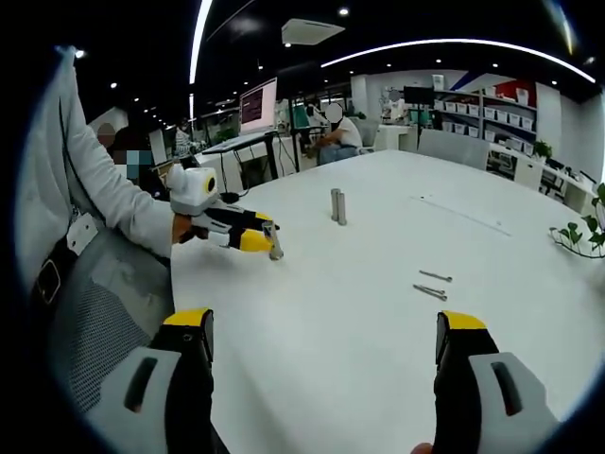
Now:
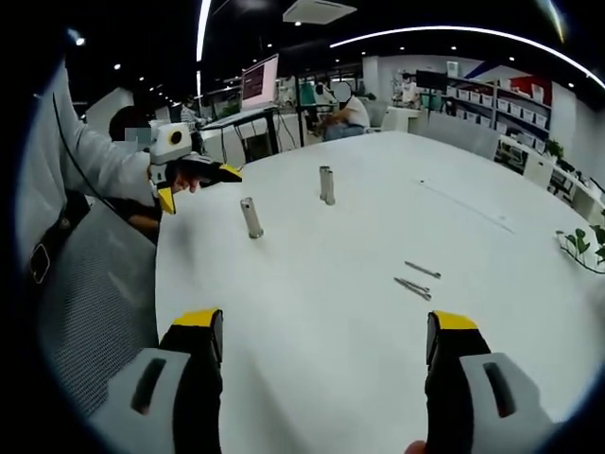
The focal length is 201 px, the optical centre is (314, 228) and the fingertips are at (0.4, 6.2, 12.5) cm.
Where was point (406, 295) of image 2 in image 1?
[424, 299]
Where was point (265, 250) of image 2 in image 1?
[288, 270]
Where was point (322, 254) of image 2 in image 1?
[343, 271]
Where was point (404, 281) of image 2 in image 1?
[421, 287]
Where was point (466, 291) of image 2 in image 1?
[474, 291]
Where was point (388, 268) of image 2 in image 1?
[401, 278]
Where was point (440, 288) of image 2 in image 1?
[453, 290]
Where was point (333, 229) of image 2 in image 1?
[349, 247]
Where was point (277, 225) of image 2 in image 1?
[295, 247]
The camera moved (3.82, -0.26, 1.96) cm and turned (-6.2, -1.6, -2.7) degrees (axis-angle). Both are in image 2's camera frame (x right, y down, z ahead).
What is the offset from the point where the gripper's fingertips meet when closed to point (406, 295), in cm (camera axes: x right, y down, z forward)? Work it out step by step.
Match in image 1: (424, 299)
Lens distortion: too large to triangulate
Depth ≈ 19.9 cm
Right of the camera ≈ 10.3 cm
Down from the camera ≈ 7.6 cm
From the fingertips = (right, down, depth) - fingertips = (10.3, 7.6, 19.9) - (0.4, 6.2, 12.5) = (9.9, 1.4, 7.4) cm
Is that point where the fingertips would close? no
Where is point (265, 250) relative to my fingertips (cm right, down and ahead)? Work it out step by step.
Match in image 1: (288, 270)
Lens distortion: small
Corrected for the turn = (288, 270) rotated by (6.2, 1.6, 2.7) degrees = (293, 247)
Parallax in x = 293 - 265 = 28 px
Pixels from centre = 293 - 314 = -21 px
Depth = (focal length * move right - pixels from centre * move ahead) / parallax = (201 * 3.82 - (-21) * 1.96) / 28 = (767.82 - (-41.16)) / 28 = 808.98 / 28 = 28.9 cm
Right of the camera ≈ -7.3 cm
Down from the camera ≈ 3.3 cm
From the fingertips = (right, down, depth) - fingertips = (-7.3, 3.3, 28.9) - (0.4, 6.2, 12.5) = (-7.7, -2.9, 16.4) cm
Is that point where the fingertips would close? no
